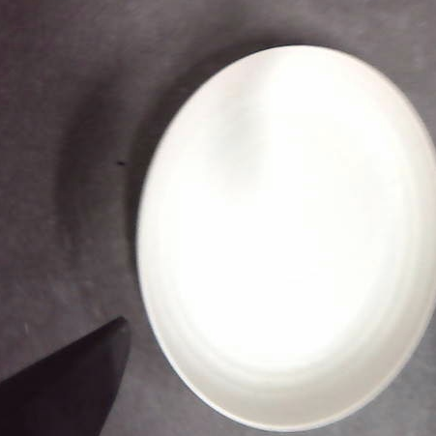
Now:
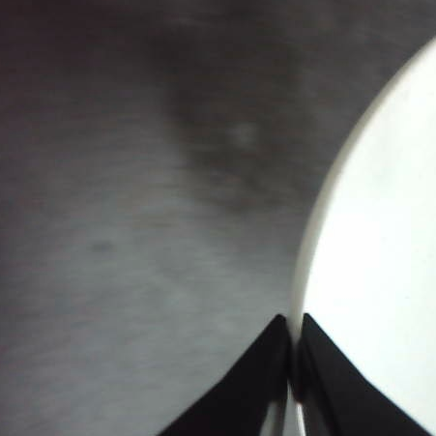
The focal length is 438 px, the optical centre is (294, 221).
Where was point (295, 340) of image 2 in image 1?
on the gripper
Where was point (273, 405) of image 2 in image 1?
on the gripper
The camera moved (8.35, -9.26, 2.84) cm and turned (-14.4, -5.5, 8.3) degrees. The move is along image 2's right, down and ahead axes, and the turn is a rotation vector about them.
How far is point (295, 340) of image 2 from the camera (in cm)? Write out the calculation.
In image 1: it moves with the camera, so can't triangulate
Depth by eye ≈ 10.8 cm
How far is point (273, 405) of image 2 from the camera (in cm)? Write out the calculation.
In image 1: it moves with the camera, so can't triangulate
Depth by eye ≈ 9.0 cm
